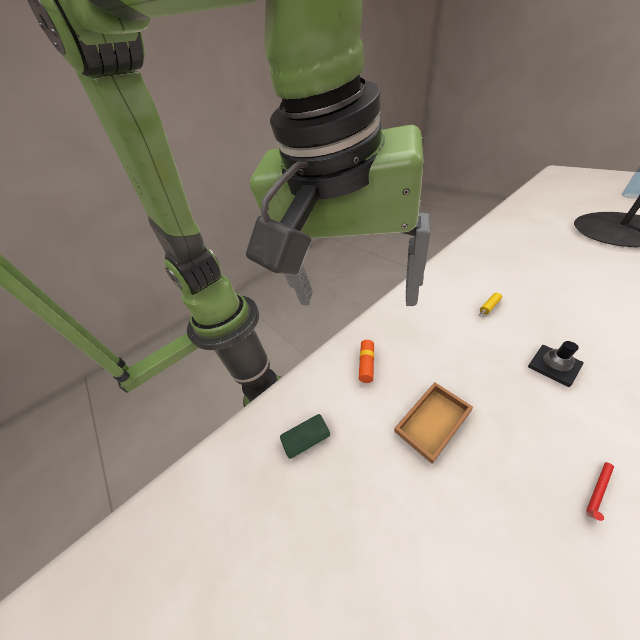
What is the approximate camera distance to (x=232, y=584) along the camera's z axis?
41.7 cm

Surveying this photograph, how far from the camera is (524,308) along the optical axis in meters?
0.732

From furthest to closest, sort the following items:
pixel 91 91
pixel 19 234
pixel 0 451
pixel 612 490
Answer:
1. pixel 0 451
2. pixel 19 234
3. pixel 612 490
4. pixel 91 91

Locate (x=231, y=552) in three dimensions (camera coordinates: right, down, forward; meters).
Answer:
(-0.152, 0.400, 0.446)

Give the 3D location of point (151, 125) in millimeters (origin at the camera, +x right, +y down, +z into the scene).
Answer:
(-192, -221, 295)

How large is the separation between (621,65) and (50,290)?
13.469 feet

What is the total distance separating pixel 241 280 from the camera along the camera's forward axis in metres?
2.332

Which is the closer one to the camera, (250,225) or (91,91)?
(91,91)

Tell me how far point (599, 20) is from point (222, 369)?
358.2 cm

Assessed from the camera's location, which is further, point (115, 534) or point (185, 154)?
point (185, 154)

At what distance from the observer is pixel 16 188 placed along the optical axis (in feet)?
4.147

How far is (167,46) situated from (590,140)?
316.2cm

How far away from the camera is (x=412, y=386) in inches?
24.19

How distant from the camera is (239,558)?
43.9cm

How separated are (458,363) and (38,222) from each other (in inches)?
80.87

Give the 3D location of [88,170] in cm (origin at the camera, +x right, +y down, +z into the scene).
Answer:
(-124.6, -80.5, 139.6)

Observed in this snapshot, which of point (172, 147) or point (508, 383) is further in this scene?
point (172, 147)

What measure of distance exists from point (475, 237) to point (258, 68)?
1.793 metres

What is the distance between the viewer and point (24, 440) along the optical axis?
1.554 m

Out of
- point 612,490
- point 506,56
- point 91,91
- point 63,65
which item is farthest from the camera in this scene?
point 506,56

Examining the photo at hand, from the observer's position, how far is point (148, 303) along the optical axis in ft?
6.239

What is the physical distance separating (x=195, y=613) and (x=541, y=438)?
0.666 meters

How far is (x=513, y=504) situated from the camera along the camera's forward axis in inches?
17.19
